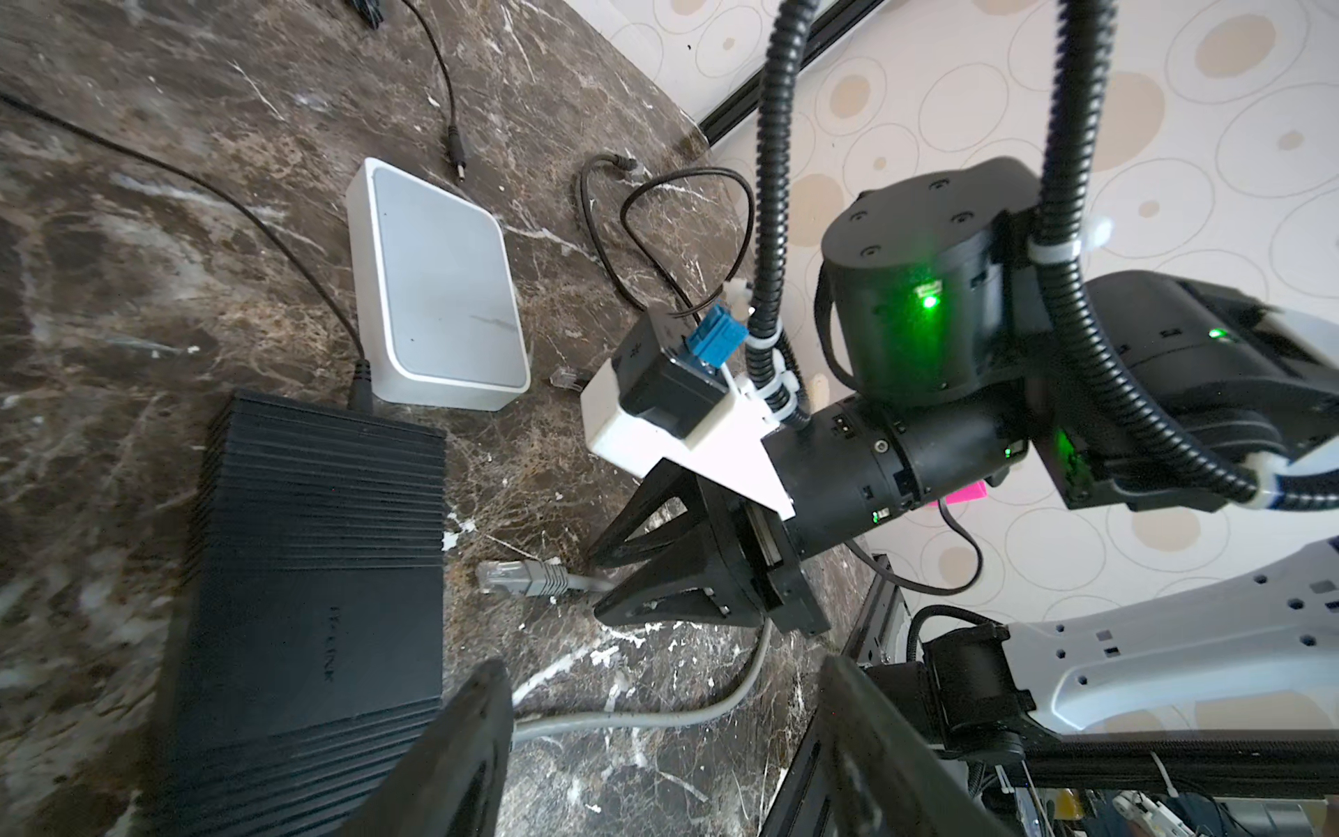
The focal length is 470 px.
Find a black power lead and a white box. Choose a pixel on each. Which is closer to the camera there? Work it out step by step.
Black power lead: pixel (360, 390), depth: about 17.7 cm
White box: pixel (439, 321), depth: about 20.8 cm
Compare the depths: 17.7 < 20.8
Closer: black power lead
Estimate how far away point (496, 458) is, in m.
0.234
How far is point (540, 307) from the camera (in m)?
0.300
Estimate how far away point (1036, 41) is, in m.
0.599
